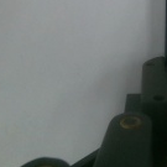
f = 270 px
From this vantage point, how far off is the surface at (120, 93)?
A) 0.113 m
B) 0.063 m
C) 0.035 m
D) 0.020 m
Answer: A
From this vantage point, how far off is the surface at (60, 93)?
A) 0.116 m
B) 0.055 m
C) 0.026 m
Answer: A
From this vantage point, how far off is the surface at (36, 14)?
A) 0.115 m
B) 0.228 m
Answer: A
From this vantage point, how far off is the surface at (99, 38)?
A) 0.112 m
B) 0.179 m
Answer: A
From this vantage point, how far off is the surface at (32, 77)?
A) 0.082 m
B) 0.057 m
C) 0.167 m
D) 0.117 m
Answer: D
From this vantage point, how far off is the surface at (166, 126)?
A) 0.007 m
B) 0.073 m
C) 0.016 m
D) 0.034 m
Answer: B
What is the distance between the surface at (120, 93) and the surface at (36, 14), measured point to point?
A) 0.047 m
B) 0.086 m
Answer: A
